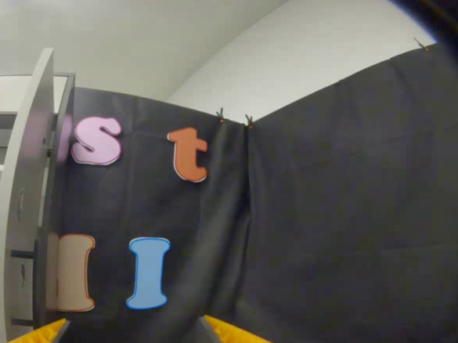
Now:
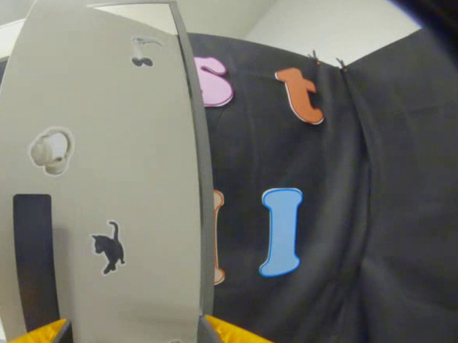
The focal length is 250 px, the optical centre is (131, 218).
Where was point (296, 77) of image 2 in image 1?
[189, 137]
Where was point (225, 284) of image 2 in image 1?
[95, 311]
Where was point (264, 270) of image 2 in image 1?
[130, 303]
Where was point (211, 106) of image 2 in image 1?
[97, 164]
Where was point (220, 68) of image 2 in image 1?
[116, 129]
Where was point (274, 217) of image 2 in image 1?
[140, 261]
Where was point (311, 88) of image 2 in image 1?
[202, 148]
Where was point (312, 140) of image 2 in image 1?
[190, 196]
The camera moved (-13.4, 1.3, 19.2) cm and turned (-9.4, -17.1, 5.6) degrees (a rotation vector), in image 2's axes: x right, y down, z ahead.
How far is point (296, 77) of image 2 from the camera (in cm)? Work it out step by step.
Match in image 1: (189, 137)
Lens distortion: too large to triangulate
Depth ~ 67.9 cm
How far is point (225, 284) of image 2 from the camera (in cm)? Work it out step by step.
Match in image 1: (95, 311)
Lens distortion: too large to triangulate
Depth ~ 71.9 cm
